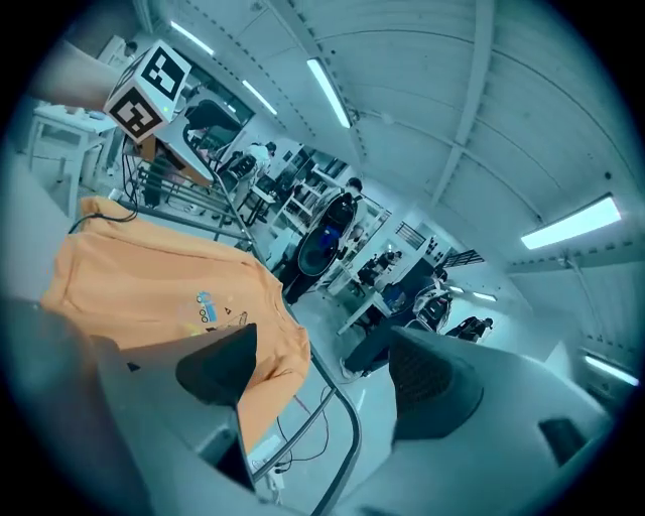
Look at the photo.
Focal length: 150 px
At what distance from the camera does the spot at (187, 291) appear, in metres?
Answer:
The spot at (187, 291) sits about 0.238 metres away.
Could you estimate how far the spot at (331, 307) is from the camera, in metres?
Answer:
2.631 metres, roughly.
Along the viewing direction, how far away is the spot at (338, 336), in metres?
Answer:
Maybe 2.032 metres.
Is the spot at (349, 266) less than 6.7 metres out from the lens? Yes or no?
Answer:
yes
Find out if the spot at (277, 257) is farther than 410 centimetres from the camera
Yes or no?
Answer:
no
